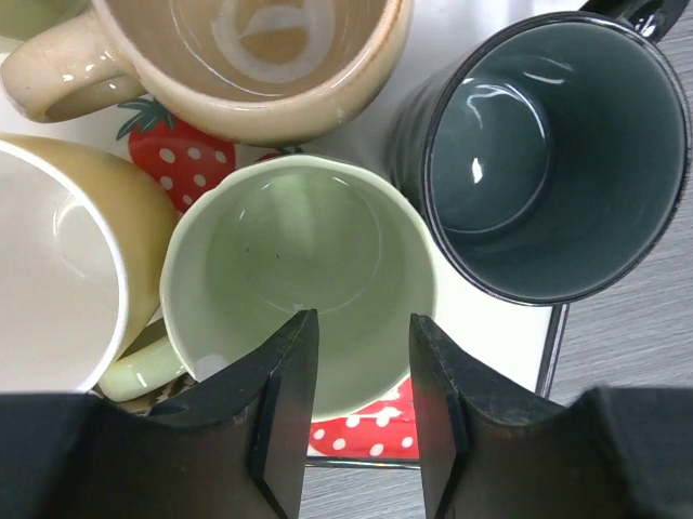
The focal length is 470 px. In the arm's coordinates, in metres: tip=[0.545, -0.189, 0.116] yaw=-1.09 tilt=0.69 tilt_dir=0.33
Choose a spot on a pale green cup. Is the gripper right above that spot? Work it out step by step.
Pale green cup: at (301, 238)
Spot straight below the gripper: (345, 274)
Gap right in the image ≈ -0.019 m
Gap up in the image ≈ 0.016 m
Image right, in the arm's axes = (cos(yaw), sin(yaw)) = (cos(-1.09), sin(-1.09)) = (0.462, -0.887)
Image up, in the arm's axes = (-sin(yaw), cos(yaw)) = (0.887, 0.462)
Move = gap right * image right + gap up * image up = -0.019 * (0.462, -0.887) + 0.016 * (0.887, 0.462) = (0.005, 0.024) m
Target = tip + move = (0.545, -0.189) + (0.005, 0.024) = (0.550, -0.165) m
Length of the move = sqrt(0.005^2 + 0.024^2) = 0.025 m
Lined up (within 0.02 m)? 0.025 >= 0.02, so no
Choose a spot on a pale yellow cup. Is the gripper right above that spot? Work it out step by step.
Pale yellow cup: at (43, 221)
Spot straight below the gripper: (345, 274)
Gap right in the image ≈ -0.129 m
Gap up in the image ≈ 0.025 m
Image right, in the arm's axes = (cos(yaw), sin(yaw)) = (cos(-1.09), sin(-1.09)) = (0.462, -0.887)
Image up, in the arm's axes = (-sin(yaw), cos(yaw)) = (0.887, 0.462)
Move = gap right * image right + gap up * image up = -0.129 * (0.462, -0.887) + 0.025 * (0.887, 0.462) = (-0.037, 0.126) m
Target = tip + move = (0.545, -0.189) + (-0.037, 0.126) = (0.508, -0.063) m
Length of the move = sqrt((-0.037)^2 + 0.126^2) = 0.131 m
Lined up (within 0.02 m)? 0.131 >= 0.02, so no
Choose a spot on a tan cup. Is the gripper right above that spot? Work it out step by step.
Tan cup: at (266, 69)
Spot straight below the gripper: (345, 274)
Gap right in the image ≈ -0.032 m
Gap up in the image ≈ 0.090 m
Image right, in the arm's axes = (cos(yaw), sin(yaw)) = (cos(-1.09), sin(-1.09)) = (0.462, -0.887)
Image up, in the arm's axes = (-sin(yaw), cos(yaw)) = (0.887, 0.462)
Move = gap right * image right + gap up * image up = -0.032 * (0.462, -0.887) + 0.090 * (0.887, 0.462) = (0.065, 0.070) m
Target = tip + move = (0.545, -0.189) + (0.065, 0.070) = (0.610, -0.119) m
Length of the move = sqrt(0.065^2 + 0.070^2) = 0.096 m
Lined up (within 0.02 m)? 0.096 >= 0.02, so no
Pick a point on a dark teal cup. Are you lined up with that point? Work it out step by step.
Dark teal cup: at (540, 137)
Spot straight below the gripper: (345, 274)
Gap right in the image ≈ 0.094 m
Gap up in the image ≈ 0.061 m
Image right, in the arm's axes = (cos(yaw), sin(yaw)) = (cos(-1.09), sin(-1.09)) = (0.462, -0.887)
Image up, in the arm's axes = (-sin(yaw), cos(yaw)) = (0.887, 0.462)
Move = gap right * image right + gap up * image up = 0.094 * (0.462, -0.887) + 0.061 * (0.887, 0.462) = (0.098, -0.055) m
Target = tip + move = (0.545, -0.189) + (0.098, -0.055) = (0.643, -0.244) m
Length of the move = sqrt(0.098^2 + (-0.055)^2) = 0.112 m
Lined up (within 0.02 m)? 0.112 >= 0.02, so no
